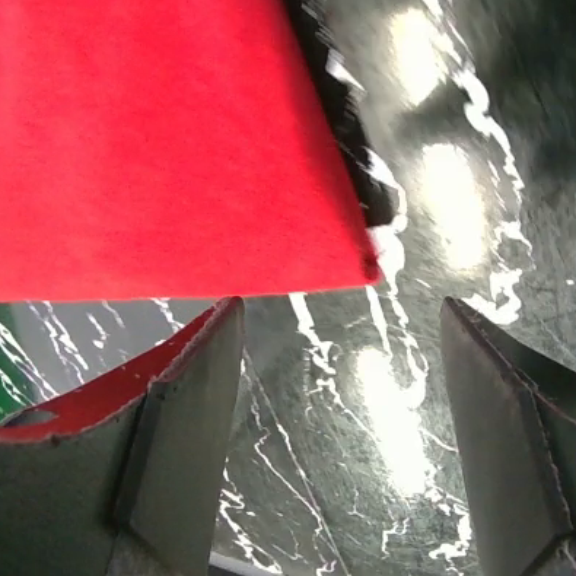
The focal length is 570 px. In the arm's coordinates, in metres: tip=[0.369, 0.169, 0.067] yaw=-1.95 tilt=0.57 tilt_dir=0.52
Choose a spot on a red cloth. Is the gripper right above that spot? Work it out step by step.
Red cloth: pixel (102, 127)
Spot straight below the gripper: (413, 222)
Offset right in the image: about -0.106 m
Offset up in the image: about 0.026 m
Image right, in the arm's axes = (cos(yaw), sin(yaw)) = (cos(-1.95), sin(-1.95)) = (-0.370, -0.929)
Image up, in the arm's axes = (-sin(yaw), cos(yaw)) = (0.929, -0.370)
Move = offset right * image right + offset up * image up = -0.106 * (-0.370, -0.929) + 0.026 * (0.929, -0.370) = (0.063, 0.089) m
New position = tip + move = (0.369, 0.169) + (0.063, 0.089) = (0.432, 0.258) m
Distance to move = sqrt(0.063^2 + 0.089^2) = 0.109 m
Lined up (within 0.02 m)? 0.109 >= 0.02, so no
